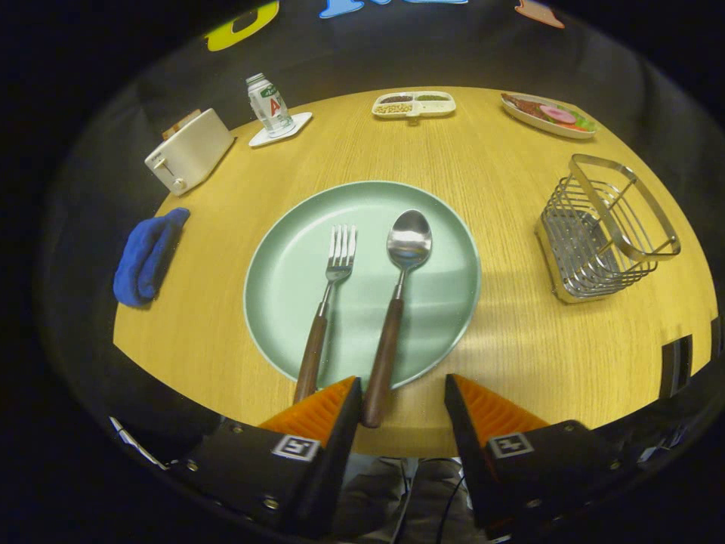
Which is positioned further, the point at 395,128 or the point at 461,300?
the point at 395,128

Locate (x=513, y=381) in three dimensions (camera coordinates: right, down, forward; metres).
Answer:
(0.105, 0.090, 0.136)

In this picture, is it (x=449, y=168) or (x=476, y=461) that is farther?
(x=449, y=168)

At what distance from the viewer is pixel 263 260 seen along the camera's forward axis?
23.1 centimetres

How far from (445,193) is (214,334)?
0.301 meters

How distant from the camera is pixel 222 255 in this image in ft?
0.934

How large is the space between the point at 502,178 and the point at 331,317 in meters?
0.245

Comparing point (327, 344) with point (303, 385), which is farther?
point (327, 344)

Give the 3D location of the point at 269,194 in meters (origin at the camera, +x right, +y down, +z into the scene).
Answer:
(-0.136, -0.126, 0.321)

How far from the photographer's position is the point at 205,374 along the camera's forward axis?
0.682 feet

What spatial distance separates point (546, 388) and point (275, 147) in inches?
22.67

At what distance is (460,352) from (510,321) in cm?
4.8

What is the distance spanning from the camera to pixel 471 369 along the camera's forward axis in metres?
0.150

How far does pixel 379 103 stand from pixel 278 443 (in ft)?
1.838

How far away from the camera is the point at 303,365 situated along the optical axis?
15.3 centimetres

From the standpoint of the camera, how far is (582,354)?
0.124 m

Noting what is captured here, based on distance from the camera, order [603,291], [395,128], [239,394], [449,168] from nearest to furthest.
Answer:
[603,291]
[239,394]
[449,168]
[395,128]

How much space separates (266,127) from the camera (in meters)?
0.413

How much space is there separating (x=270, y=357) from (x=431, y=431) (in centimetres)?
13.5

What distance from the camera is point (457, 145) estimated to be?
0.913 ft

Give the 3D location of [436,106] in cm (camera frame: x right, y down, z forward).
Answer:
(11.5, -34.8, 33.6)

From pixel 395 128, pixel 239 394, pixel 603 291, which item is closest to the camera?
pixel 603 291

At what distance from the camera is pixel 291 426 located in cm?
8.8
